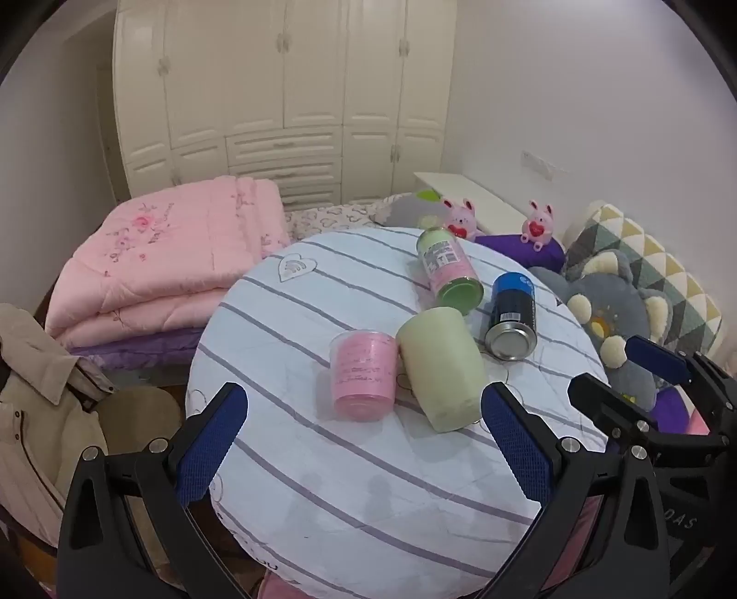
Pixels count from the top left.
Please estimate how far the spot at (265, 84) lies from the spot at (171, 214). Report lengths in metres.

1.096 metres

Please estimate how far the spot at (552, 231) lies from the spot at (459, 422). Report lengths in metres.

0.885 metres

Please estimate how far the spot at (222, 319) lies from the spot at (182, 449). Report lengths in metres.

0.312 metres

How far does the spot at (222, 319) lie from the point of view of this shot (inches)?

13.6 inches

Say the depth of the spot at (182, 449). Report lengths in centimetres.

6.3 centimetres

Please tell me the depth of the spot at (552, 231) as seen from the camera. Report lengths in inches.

31.8 inches

